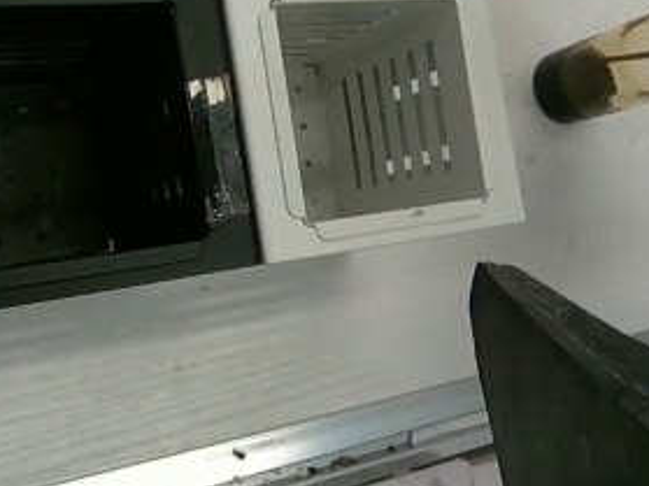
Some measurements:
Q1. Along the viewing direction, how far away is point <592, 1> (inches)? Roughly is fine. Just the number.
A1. 21

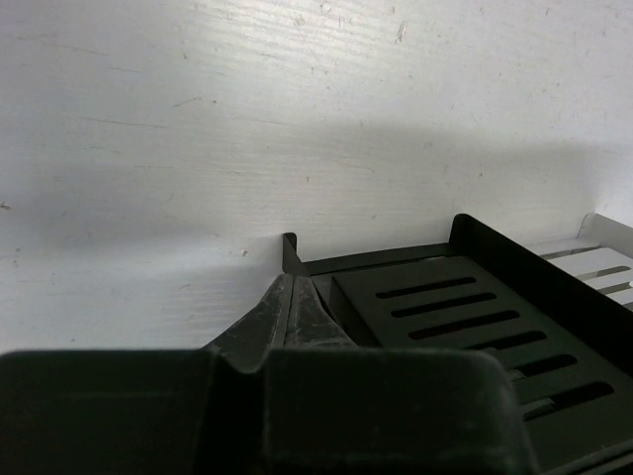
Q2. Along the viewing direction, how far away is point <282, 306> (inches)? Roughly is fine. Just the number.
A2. 4

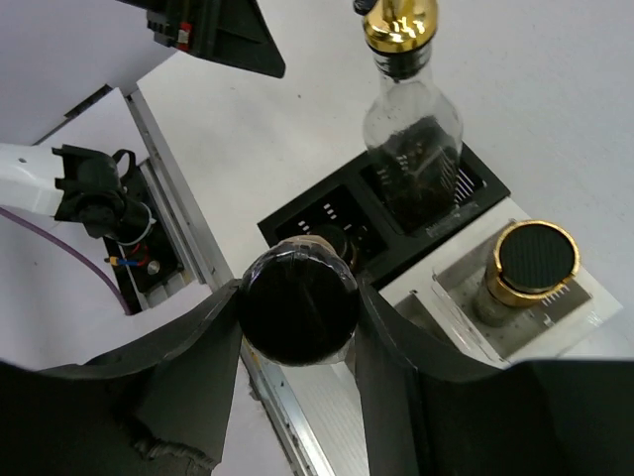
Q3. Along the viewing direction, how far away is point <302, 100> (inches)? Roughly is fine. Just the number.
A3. 22

